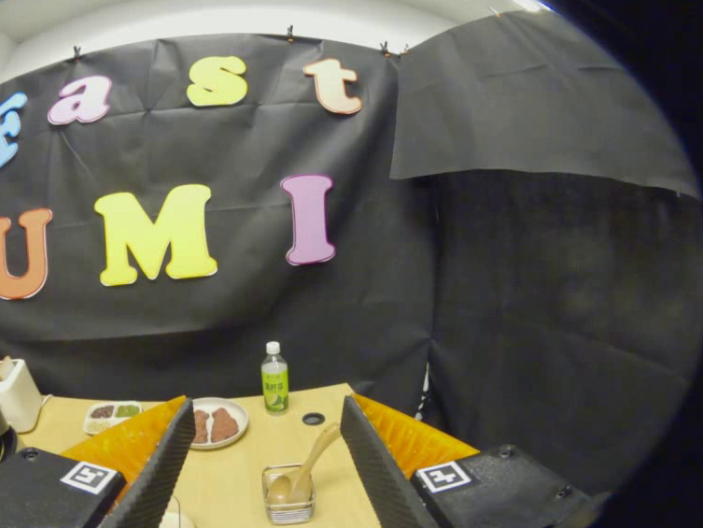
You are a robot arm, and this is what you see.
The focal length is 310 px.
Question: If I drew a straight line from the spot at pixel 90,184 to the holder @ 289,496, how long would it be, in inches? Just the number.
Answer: 39.0

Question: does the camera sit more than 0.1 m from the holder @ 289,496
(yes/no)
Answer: yes

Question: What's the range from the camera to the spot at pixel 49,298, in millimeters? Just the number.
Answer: 521

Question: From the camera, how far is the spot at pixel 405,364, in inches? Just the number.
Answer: 41.7

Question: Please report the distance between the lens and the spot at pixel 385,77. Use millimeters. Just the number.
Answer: 1098

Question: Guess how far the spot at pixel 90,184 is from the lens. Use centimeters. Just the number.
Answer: 59.5

